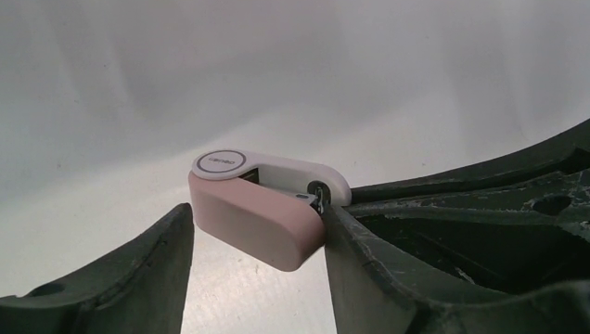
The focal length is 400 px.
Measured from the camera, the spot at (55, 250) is 19 centimetres away.
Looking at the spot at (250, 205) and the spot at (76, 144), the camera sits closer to the spot at (250, 205).
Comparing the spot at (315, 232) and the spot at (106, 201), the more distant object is the spot at (106, 201).
